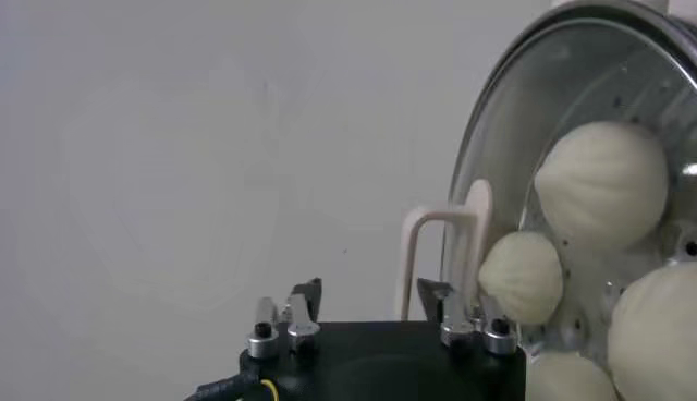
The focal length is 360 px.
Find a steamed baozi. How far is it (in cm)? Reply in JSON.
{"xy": [601, 185], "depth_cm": 19.1}
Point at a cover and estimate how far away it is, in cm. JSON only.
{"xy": [503, 142], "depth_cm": 30.1}
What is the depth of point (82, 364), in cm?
54.4
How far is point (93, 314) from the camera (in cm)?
53.8
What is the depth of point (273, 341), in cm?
14.9
